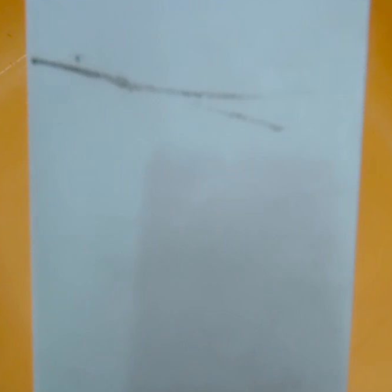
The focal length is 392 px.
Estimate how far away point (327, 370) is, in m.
0.079
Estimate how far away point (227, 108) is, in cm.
7.4
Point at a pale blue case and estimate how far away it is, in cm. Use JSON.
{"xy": [193, 221], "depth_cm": 7.5}
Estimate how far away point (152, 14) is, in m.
0.071
